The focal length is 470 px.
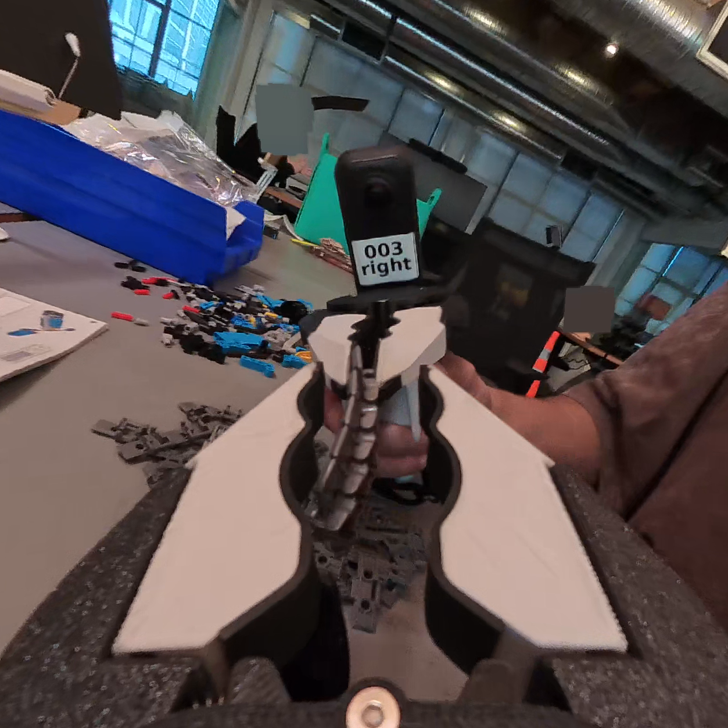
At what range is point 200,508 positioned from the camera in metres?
0.082

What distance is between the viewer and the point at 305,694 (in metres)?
0.169

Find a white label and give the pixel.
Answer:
(387, 259)

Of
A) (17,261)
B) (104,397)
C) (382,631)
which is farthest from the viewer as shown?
(17,261)

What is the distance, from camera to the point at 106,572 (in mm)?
70

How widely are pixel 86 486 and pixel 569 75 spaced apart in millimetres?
5802

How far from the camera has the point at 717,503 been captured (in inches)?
12.59

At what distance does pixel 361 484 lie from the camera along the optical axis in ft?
0.420

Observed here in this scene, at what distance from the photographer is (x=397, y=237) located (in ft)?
0.975

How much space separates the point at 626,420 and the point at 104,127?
68.2 centimetres

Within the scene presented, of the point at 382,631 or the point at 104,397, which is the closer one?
the point at 382,631

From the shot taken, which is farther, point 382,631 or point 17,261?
point 17,261

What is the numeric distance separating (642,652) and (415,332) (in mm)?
160

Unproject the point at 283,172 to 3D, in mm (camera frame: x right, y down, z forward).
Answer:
(-493, -1167, 3111)

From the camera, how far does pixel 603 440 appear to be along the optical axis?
419mm

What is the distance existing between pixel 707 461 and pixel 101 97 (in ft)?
2.189

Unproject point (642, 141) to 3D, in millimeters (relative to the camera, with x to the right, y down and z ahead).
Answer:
(2883, -2244, 5011)

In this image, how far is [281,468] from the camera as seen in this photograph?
0.091 metres
